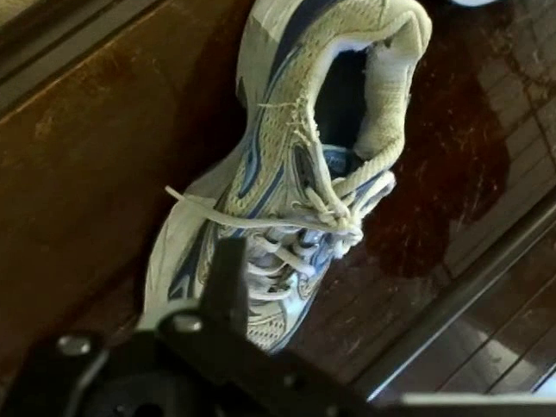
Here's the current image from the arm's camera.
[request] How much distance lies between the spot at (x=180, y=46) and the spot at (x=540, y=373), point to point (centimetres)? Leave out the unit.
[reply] 44.2
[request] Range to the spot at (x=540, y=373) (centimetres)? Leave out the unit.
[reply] 58.2
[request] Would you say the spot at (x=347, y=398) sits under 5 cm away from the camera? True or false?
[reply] False.
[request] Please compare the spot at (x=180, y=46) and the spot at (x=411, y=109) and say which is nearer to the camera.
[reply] spot at (x=180, y=46)
